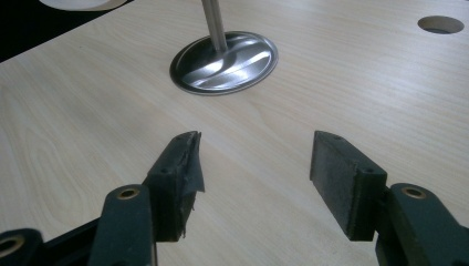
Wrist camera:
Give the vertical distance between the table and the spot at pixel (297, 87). 0.0cm.
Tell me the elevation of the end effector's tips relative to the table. 9.6cm.
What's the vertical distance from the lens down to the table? 18.7cm.
